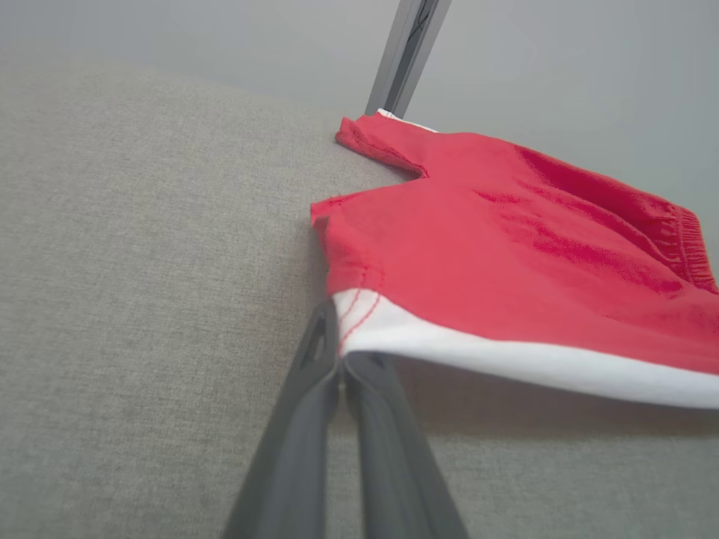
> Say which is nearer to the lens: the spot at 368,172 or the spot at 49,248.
the spot at 49,248
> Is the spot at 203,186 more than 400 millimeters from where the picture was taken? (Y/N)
N
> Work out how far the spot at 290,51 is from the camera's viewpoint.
594 millimeters
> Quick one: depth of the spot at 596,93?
670 millimeters
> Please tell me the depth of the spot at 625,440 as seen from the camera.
185 millimeters
